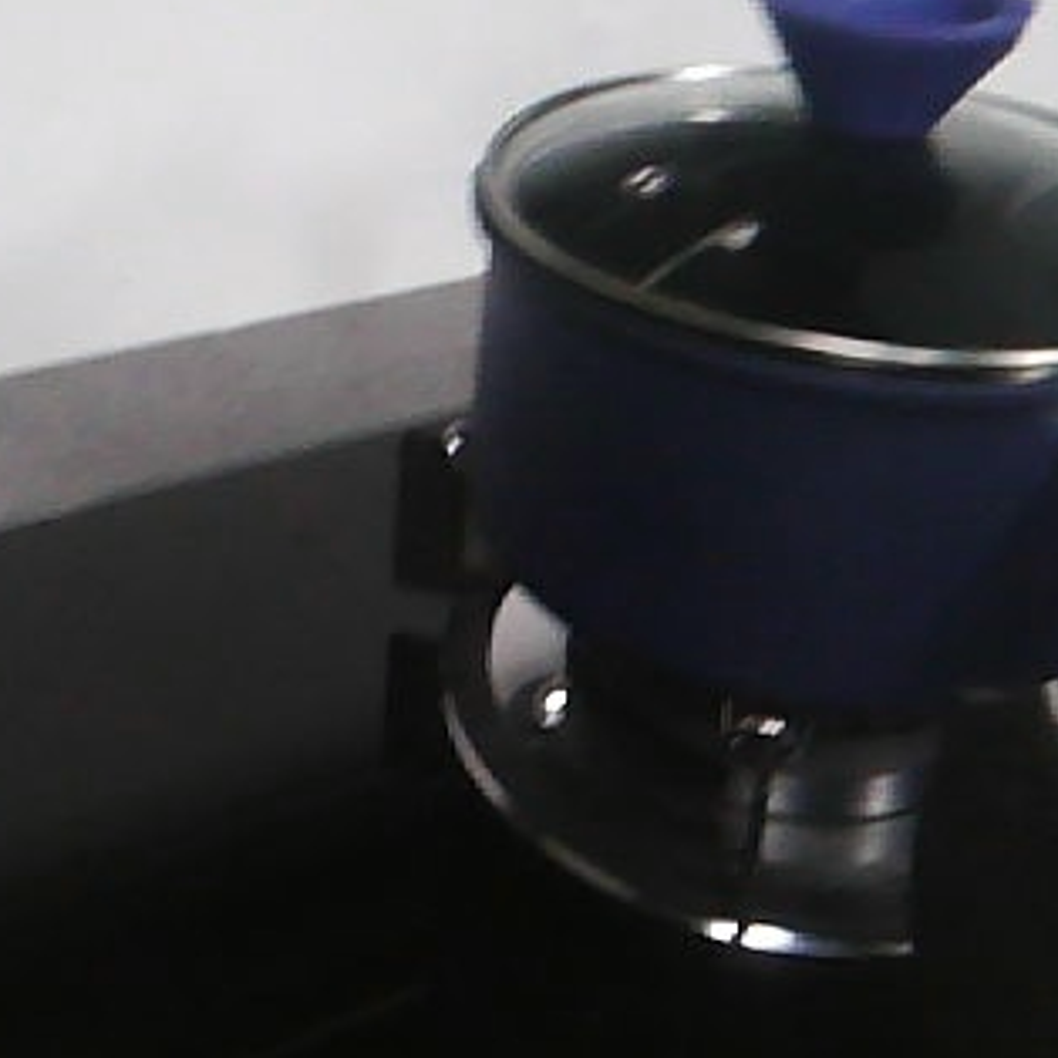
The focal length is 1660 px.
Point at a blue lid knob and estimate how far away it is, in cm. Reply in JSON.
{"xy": [891, 38], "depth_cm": 34.2}
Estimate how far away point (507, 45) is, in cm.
64.0
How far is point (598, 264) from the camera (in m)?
0.340
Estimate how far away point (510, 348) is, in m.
0.370
